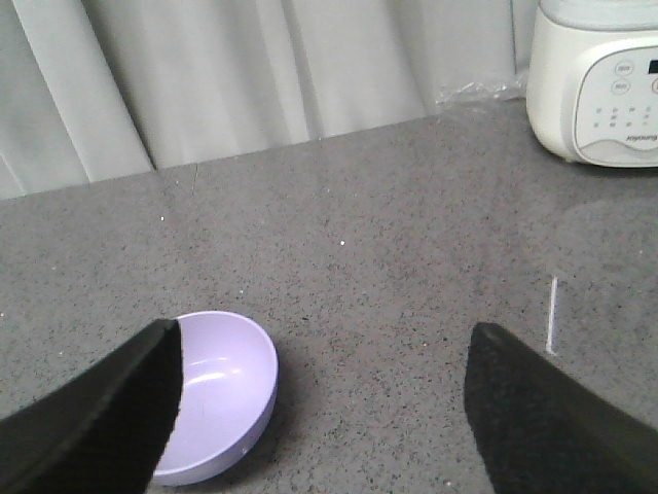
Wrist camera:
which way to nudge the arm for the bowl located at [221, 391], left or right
Left.
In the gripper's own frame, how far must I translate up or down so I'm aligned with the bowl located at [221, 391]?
194 millimetres down.
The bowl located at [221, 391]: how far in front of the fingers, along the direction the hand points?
233 millimetres.
